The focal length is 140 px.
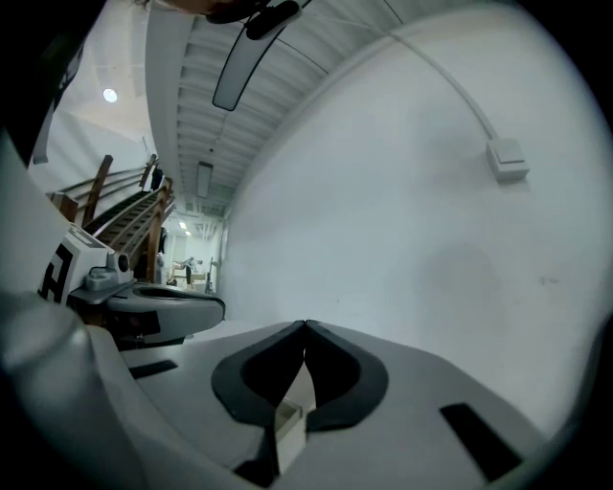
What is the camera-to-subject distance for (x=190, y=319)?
0.096 metres

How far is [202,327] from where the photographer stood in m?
0.106
